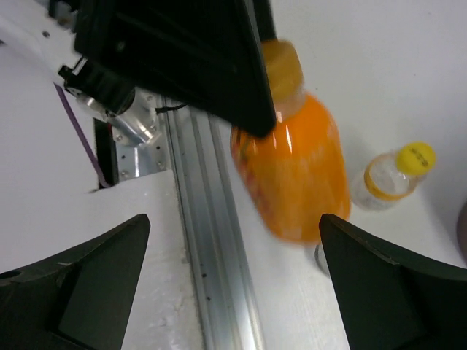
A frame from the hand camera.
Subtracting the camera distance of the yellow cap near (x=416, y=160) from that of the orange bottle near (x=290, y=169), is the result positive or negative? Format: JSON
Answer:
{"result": "negative"}
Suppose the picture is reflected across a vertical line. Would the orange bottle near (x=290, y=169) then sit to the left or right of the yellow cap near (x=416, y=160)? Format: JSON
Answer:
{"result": "right"}
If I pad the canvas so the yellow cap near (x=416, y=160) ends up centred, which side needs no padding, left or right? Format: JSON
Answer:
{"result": "left"}
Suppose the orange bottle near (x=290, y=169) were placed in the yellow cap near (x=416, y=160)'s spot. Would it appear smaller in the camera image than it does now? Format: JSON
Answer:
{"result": "yes"}
